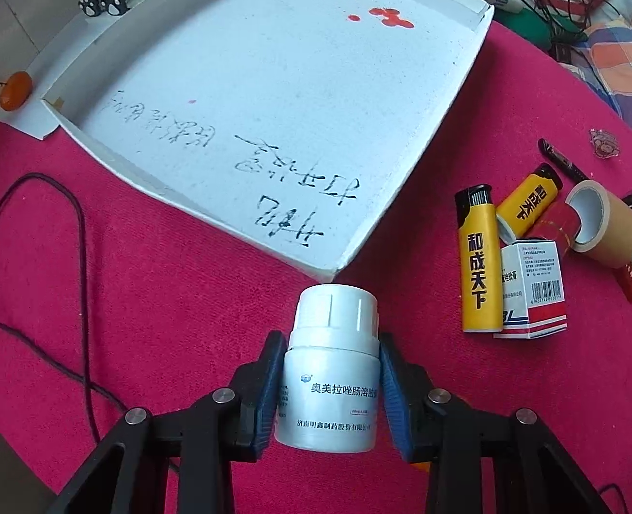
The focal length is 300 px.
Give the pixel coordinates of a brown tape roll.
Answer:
(599,224)

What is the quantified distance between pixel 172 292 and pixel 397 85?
0.193m

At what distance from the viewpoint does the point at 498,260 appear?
0.134 meters

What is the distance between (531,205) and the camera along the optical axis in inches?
5.97

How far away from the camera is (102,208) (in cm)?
15.3

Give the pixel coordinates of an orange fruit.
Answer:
[16, 91]

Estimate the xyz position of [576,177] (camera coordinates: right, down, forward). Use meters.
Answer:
(0.211, -0.069, 0.168)

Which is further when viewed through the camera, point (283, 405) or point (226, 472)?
point (283, 405)

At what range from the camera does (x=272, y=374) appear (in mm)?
92

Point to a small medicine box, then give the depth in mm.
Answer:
[534, 291], 119 mm

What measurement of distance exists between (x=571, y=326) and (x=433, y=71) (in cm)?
21.3

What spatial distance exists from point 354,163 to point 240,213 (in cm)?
6.8

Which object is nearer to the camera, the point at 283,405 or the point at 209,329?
the point at 283,405

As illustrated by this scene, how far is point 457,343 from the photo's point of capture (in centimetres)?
14.4

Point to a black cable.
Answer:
(83, 262)

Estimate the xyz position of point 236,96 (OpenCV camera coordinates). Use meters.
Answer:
(-0.053, -0.105, 0.170)

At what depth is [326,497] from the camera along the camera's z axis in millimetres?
123

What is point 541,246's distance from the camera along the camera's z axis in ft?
0.409

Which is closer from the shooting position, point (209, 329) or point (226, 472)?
point (226, 472)

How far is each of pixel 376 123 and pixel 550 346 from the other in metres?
0.183

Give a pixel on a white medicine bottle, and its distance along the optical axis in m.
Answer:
[330,378], 0.089 m

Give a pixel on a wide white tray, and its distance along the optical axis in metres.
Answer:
(260, 98), 0.170 metres

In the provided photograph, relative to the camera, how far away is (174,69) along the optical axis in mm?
176
